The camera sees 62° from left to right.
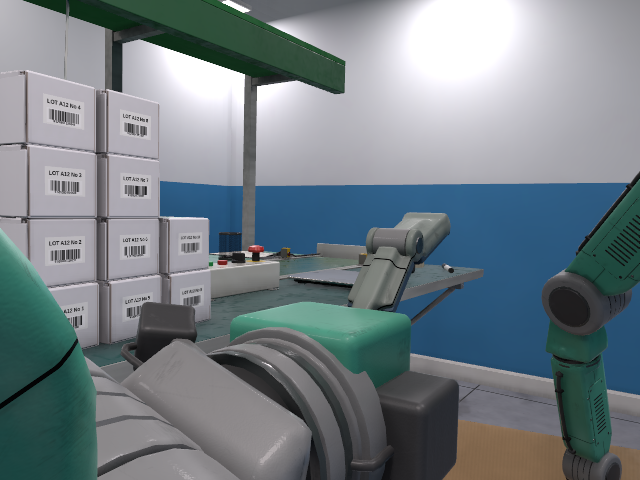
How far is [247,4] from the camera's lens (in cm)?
347.2

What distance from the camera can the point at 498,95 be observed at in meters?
2.823

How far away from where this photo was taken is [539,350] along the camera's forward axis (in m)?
2.749

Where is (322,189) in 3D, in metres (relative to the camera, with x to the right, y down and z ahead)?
(0.016, -0.331, 3.471)

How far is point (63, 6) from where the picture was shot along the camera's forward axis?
1517 mm

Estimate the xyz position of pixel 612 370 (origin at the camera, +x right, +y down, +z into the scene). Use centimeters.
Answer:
(141.4, 63.1, 256.4)

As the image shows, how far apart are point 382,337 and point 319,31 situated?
354.5 cm

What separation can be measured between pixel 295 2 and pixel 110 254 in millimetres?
3264

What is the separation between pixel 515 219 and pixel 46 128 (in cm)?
255.8

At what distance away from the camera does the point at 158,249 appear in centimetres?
78.3

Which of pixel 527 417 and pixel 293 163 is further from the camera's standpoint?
pixel 293 163

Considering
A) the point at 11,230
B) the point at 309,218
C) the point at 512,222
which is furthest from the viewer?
the point at 309,218

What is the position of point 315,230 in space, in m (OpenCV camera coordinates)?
(-0.030, -0.063, 3.512)

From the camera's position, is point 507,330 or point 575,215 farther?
point 507,330

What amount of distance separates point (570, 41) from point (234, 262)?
2273mm

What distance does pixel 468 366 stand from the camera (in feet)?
9.675

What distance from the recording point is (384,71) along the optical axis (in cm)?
319.2

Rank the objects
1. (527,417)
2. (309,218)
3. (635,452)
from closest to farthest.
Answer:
(635,452)
(527,417)
(309,218)

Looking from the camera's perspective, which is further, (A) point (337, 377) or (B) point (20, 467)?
(A) point (337, 377)

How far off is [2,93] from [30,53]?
8.088ft

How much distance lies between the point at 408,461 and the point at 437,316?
2.988 m

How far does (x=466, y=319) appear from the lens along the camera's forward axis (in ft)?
9.711

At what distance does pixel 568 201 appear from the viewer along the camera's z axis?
2649 millimetres
